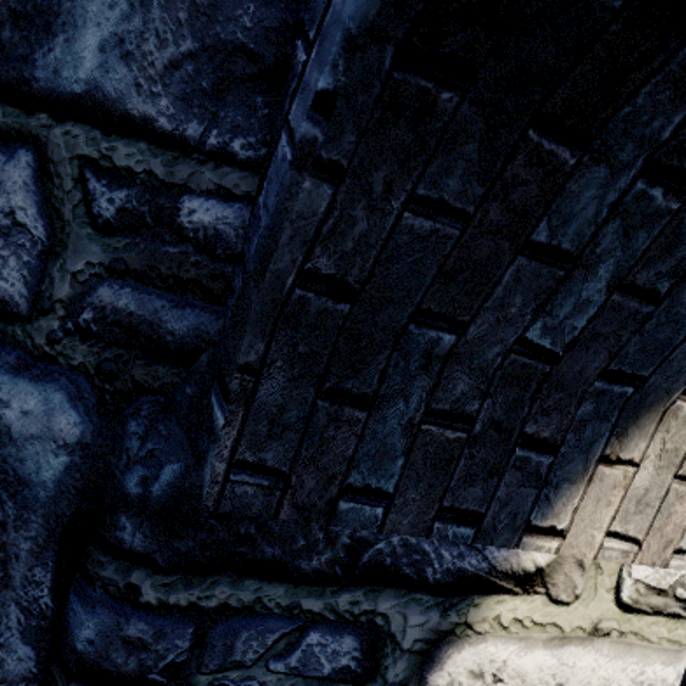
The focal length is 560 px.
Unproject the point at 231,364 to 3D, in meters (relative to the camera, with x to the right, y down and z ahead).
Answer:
(-0.18, 0.03, 0.87)

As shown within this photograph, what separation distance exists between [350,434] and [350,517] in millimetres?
164

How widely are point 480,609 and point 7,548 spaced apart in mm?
898

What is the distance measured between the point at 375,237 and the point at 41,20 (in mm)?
590

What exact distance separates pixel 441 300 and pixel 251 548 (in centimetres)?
53

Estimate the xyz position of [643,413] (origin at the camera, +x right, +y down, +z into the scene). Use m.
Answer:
(0.58, 0.14, 1.20)

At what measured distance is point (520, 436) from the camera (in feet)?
3.64

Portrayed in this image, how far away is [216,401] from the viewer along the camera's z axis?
0.89 m

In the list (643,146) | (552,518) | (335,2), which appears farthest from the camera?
(552,518)

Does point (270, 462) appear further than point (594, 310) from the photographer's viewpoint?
No

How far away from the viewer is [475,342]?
3.24 ft

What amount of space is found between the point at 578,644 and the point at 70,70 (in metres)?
1.49

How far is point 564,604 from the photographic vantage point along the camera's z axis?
1280mm

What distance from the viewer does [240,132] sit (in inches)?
34.3

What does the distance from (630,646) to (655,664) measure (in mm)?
99

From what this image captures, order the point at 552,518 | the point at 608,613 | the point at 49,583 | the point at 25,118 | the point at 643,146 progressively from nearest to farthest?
the point at 25,118 < the point at 643,146 < the point at 49,583 < the point at 552,518 < the point at 608,613

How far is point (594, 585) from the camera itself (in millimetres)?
1303

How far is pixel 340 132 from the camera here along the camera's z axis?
0.71m

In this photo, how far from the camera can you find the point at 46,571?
0.92 metres

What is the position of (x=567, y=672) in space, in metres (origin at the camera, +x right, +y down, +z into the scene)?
(0.47, 0.71, 1.32)

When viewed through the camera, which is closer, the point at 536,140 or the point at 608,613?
the point at 536,140

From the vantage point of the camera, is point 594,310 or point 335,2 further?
point 594,310

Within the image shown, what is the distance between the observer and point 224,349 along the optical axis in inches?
34.3
